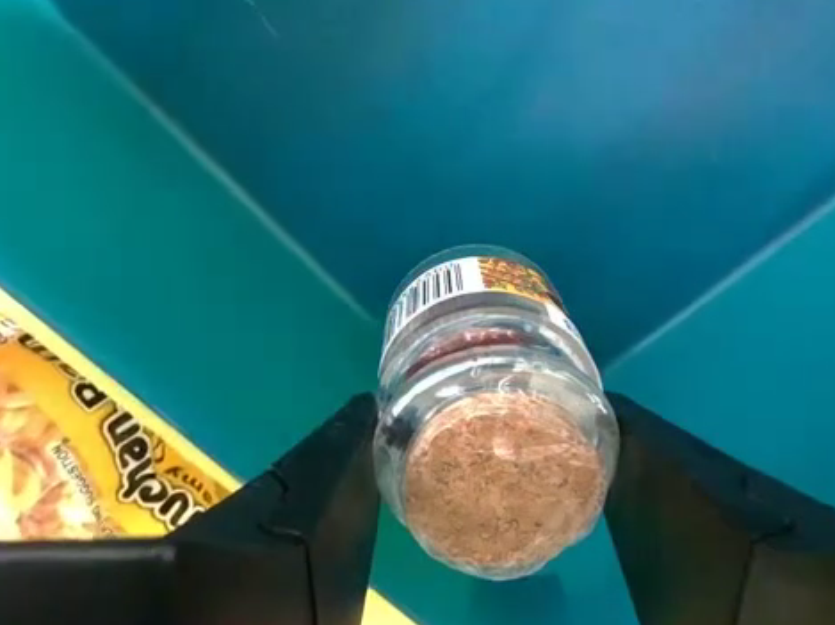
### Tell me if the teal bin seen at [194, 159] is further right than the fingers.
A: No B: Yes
A

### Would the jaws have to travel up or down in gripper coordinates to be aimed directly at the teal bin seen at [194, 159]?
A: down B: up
B

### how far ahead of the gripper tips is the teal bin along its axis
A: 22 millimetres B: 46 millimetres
B

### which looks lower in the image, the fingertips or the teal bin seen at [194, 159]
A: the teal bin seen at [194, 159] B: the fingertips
B

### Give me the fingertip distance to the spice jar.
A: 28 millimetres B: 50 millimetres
A

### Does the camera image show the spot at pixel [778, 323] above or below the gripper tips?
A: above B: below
A

